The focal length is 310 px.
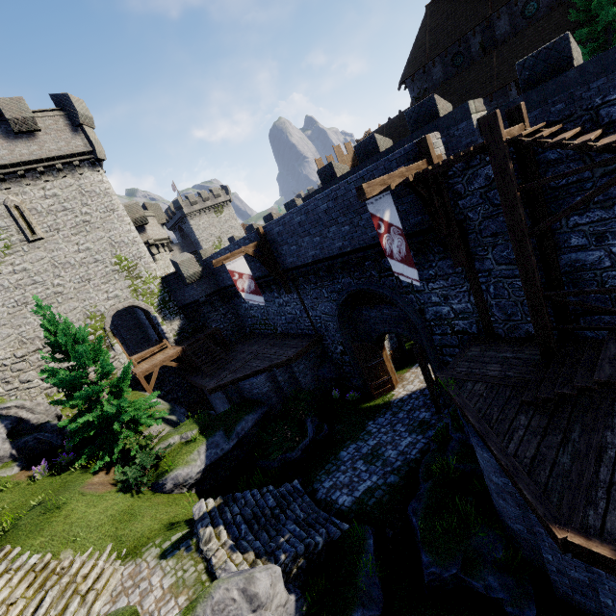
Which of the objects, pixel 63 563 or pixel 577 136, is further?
pixel 63 563

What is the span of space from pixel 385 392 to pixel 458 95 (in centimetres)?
2917

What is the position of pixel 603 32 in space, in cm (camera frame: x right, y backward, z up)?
(1920, -1998, 1789)

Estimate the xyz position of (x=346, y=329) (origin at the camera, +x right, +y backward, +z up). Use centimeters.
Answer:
(205, -1658, -117)

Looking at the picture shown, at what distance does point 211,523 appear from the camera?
1012 centimetres

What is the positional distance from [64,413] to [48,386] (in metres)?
1.87

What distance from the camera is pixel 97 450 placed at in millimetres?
14352

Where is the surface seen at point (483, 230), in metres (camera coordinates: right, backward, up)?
(5.35, -9.38, 2.36)

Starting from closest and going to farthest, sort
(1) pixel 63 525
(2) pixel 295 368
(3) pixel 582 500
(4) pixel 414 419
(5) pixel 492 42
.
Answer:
(3) pixel 582 500 < (1) pixel 63 525 < (4) pixel 414 419 < (2) pixel 295 368 < (5) pixel 492 42

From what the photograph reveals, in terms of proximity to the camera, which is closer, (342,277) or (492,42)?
(342,277)

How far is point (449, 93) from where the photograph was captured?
29859 millimetres

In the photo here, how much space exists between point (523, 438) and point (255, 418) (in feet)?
39.9

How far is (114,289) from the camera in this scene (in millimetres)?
21438

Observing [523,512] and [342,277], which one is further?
[342,277]

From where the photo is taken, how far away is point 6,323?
18.1 meters

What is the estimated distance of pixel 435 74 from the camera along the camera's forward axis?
31.6m

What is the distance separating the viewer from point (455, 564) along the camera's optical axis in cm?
775

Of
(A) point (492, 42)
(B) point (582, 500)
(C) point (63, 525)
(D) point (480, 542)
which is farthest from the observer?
(A) point (492, 42)

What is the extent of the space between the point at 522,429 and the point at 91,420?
15.3 metres

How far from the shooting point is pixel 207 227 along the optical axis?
58.6 meters

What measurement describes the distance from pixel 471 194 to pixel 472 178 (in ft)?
1.51

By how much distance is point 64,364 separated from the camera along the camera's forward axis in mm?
19281

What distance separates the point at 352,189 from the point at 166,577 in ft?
44.7
